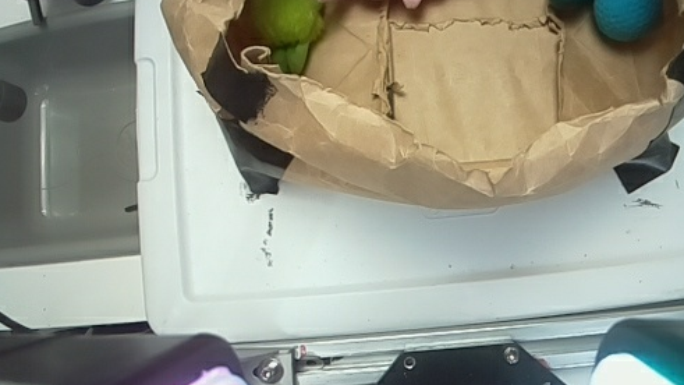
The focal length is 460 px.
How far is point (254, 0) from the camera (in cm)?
27.0
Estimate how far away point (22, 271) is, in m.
0.302
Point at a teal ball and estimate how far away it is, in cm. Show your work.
Position in the image: (628, 4)
Endpoints: (594, 6), (662, 6)
Apparent span = 662 - 594 = 68 px
Physical span ≈ 3.9 cm
Distance from the camera = focal length · physical span / apparent span = 460 · 3.9 / 68 = 26.4 cm
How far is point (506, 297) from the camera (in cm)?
28.2
